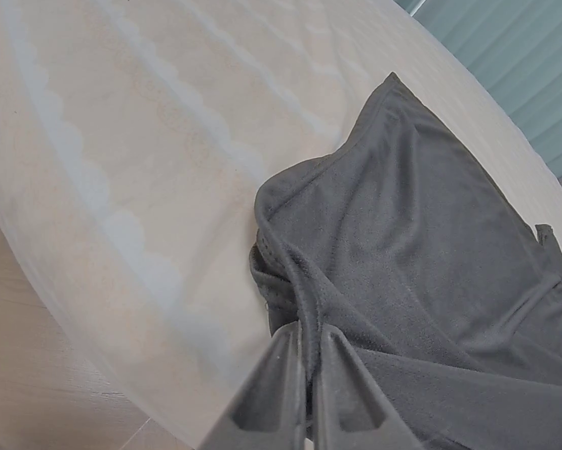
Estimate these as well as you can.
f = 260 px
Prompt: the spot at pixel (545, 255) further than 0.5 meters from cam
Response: No.

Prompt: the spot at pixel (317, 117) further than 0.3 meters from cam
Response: No.

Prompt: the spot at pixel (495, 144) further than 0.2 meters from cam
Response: Yes.

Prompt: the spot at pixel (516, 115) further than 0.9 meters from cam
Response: Yes.

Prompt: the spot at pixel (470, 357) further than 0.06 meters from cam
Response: Yes.

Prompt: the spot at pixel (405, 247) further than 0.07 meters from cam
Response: Yes.

